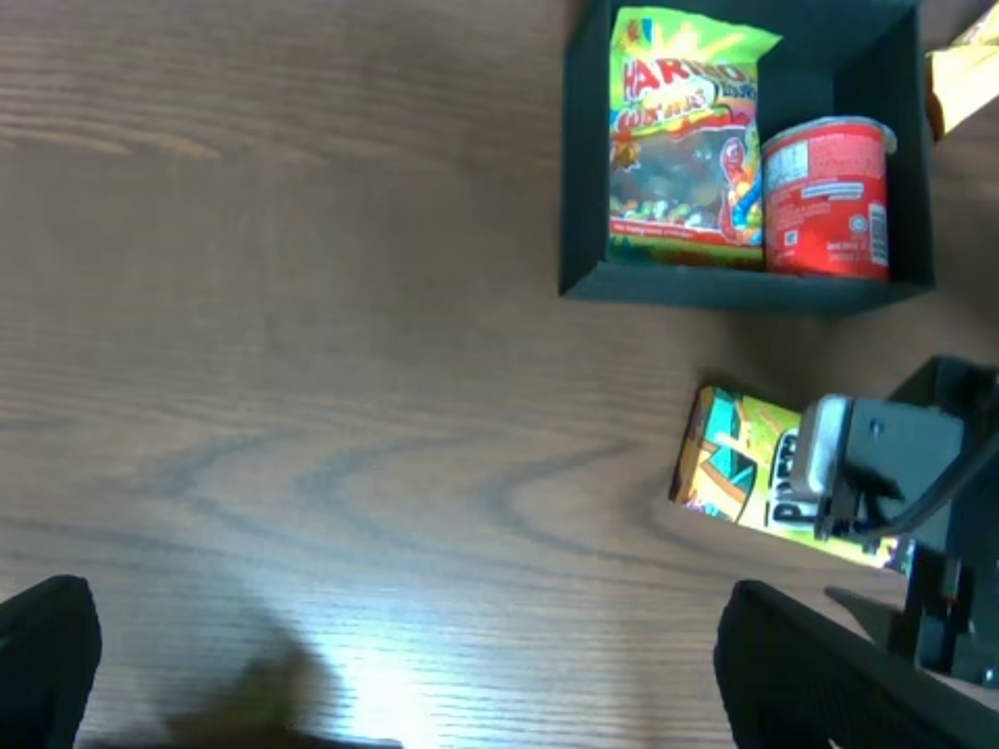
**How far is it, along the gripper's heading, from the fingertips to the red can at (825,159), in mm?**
346 millimeters

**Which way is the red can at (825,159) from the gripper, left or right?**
Right

